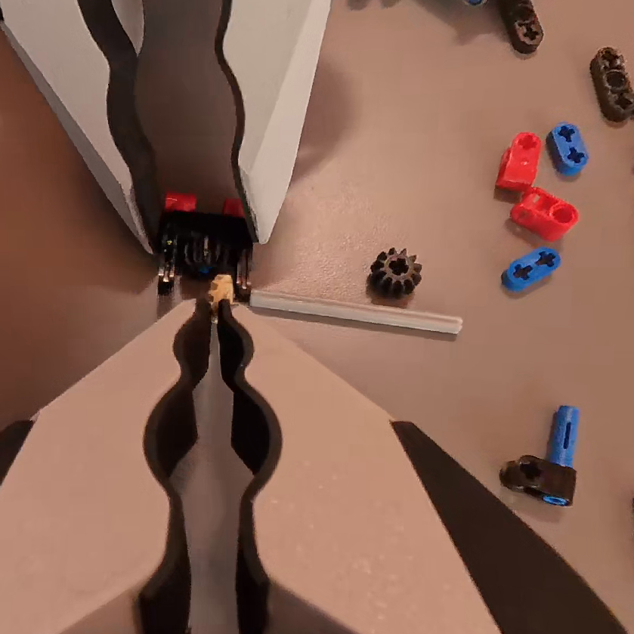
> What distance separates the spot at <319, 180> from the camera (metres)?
About 0.185 metres.
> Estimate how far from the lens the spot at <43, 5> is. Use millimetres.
Roughly 127 millimetres from the viewpoint.
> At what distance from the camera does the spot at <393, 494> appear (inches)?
Roughly 3.3 inches from the viewpoint.
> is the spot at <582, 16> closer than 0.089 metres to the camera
Nope.
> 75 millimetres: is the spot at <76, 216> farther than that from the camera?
Yep.
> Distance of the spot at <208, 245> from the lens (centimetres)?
It's about 16.5 centimetres away.
